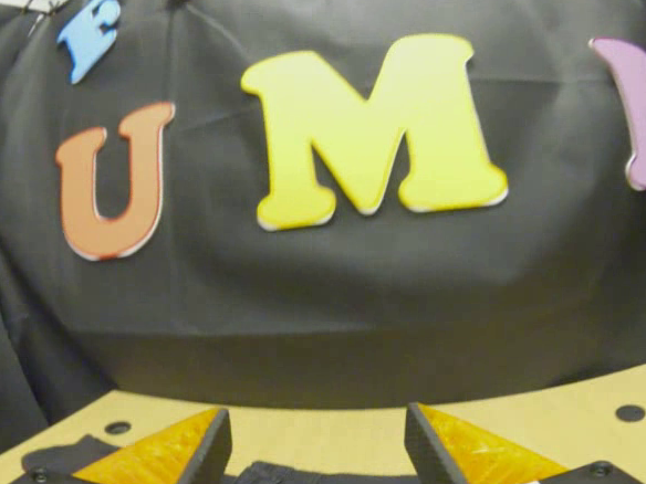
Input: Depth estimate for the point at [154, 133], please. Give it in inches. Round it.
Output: About 25 in
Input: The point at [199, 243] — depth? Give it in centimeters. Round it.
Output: About 63 cm
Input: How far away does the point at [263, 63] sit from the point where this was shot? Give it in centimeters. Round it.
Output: About 59 cm
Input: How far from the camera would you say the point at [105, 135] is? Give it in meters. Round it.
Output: About 0.63 m
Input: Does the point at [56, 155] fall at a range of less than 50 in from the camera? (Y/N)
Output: Y
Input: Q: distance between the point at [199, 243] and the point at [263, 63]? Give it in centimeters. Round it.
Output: About 40 cm
